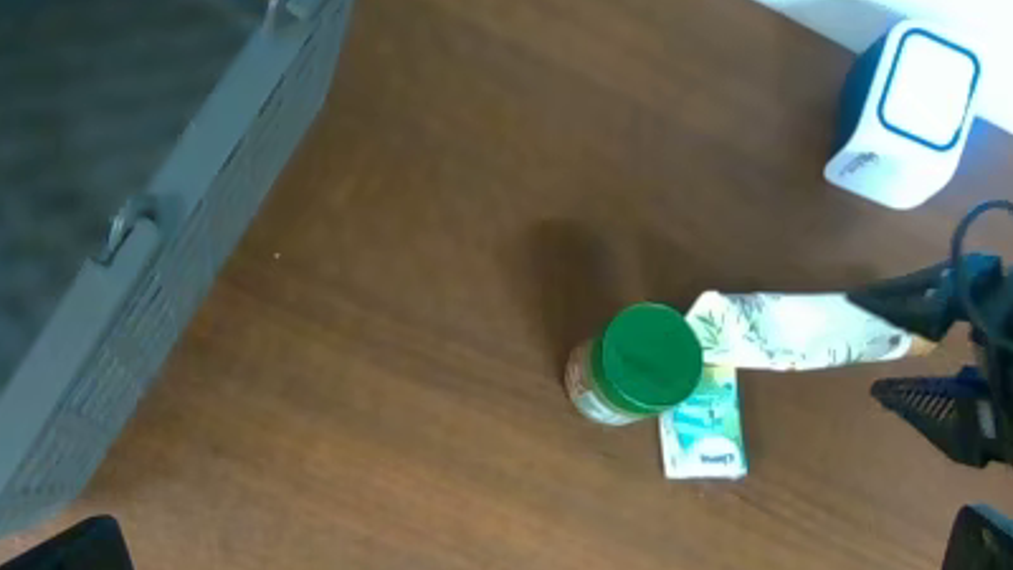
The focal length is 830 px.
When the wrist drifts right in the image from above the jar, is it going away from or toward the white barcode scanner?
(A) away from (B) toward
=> B
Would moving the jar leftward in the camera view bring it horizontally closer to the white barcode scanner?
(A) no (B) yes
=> A
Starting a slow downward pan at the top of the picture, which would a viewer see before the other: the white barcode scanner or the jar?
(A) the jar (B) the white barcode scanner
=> B
